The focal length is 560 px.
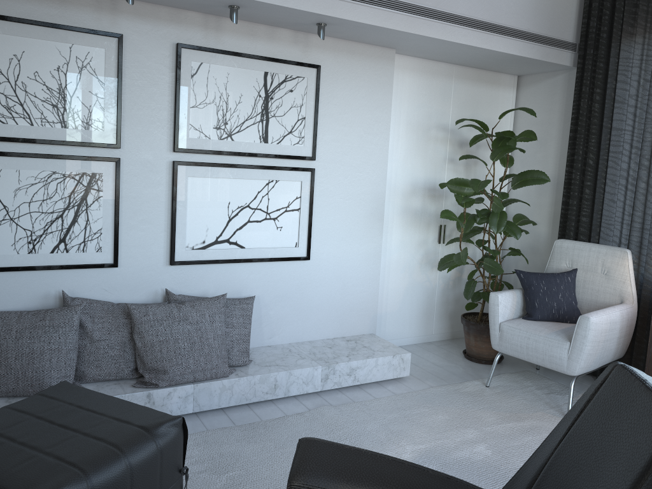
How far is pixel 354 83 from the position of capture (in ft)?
10.7

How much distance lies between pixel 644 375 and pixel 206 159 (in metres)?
2.24

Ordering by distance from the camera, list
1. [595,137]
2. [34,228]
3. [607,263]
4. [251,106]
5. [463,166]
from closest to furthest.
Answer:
1. [34,228]
2. [251,106]
3. [607,263]
4. [595,137]
5. [463,166]

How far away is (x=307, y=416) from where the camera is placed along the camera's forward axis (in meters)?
2.65

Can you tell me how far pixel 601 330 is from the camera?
2767mm

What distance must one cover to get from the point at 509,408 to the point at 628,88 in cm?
191

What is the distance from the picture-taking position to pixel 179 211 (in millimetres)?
2816

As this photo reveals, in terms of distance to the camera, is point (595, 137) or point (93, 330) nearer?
point (93, 330)

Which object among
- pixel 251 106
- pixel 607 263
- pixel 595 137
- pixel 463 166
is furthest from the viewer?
pixel 463 166

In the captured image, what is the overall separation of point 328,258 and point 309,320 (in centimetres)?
37

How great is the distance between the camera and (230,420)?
8.44 feet

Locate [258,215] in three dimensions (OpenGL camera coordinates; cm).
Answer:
(-36, 3, -303)

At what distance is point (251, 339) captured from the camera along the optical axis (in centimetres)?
312

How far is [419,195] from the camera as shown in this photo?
371 centimetres

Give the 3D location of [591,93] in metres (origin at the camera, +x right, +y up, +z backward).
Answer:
(1.60, 0.77, -3.40)

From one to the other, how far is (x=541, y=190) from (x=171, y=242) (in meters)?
2.49

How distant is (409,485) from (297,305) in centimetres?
188

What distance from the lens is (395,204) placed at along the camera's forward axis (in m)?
3.62

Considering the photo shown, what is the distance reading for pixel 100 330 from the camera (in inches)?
100

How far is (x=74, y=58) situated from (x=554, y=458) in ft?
7.89

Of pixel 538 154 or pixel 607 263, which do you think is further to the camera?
pixel 538 154

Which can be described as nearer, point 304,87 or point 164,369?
point 164,369

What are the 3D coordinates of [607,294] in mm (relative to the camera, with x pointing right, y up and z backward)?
(1559, -403, -3130)
